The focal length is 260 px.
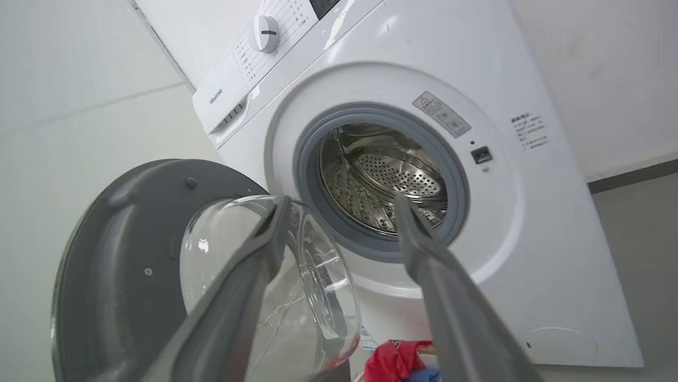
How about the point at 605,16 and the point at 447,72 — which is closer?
the point at 447,72

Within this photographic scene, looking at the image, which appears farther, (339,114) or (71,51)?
(71,51)

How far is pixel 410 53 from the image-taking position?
1.093ft

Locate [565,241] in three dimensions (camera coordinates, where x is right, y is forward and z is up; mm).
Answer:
(326, 361, -77)

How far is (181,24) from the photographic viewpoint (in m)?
1.25

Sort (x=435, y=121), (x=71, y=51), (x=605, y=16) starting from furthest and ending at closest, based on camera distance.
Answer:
(x=71, y=51), (x=605, y=16), (x=435, y=121)

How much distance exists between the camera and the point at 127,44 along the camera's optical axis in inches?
46.85

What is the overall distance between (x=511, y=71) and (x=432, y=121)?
0.11 m

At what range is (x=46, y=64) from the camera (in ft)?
2.92

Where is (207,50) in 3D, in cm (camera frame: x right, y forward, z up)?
(-62.2, 125.1, 66.3)

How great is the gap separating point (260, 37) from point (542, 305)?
0.65m

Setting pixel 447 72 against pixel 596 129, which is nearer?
pixel 447 72

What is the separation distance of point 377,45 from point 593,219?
1.207ft

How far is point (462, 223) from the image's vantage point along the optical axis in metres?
0.44

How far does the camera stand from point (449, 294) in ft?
0.22

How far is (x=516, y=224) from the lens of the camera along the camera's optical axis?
38.6cm

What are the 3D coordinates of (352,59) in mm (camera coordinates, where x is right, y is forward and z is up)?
(23, 373, 183)

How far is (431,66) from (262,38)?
0.878 feet

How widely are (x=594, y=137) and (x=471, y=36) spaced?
77.1 centimetres

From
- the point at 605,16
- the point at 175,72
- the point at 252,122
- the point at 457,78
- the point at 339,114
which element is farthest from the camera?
the point at 175,72

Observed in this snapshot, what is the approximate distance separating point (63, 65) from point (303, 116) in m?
1.13

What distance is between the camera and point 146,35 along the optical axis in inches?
50.67

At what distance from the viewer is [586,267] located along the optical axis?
1.199 ft
